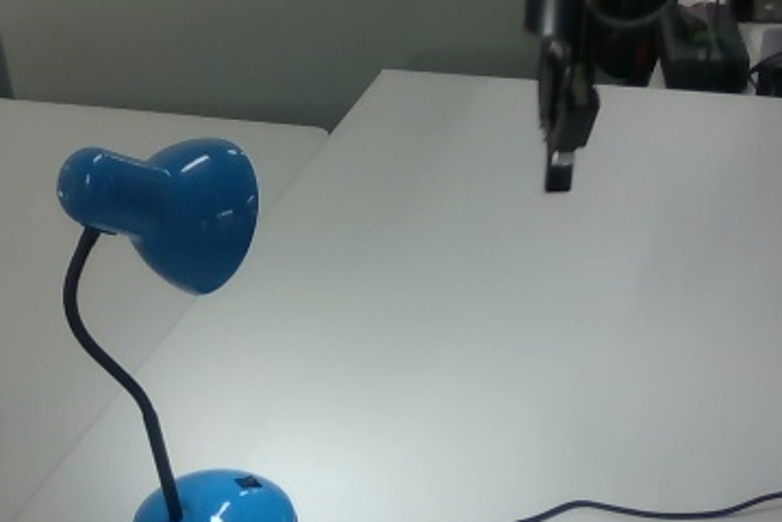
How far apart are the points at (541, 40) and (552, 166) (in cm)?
11.0
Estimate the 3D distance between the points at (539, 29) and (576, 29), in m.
0.03
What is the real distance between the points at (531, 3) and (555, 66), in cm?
5.2
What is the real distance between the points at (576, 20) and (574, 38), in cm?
1.3
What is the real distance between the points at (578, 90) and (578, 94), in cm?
0.4
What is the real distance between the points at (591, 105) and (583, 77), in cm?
2.6
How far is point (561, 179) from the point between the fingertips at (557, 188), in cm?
1.7
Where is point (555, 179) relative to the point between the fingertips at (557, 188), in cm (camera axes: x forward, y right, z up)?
-1.9, -0.5, 0.4
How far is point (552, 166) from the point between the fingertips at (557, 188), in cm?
2.4
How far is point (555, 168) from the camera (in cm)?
107.3
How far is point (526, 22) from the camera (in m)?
1.02
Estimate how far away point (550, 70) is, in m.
1.03
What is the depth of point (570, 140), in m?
1.04
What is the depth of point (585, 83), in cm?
101.3
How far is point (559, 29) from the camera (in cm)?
99.8
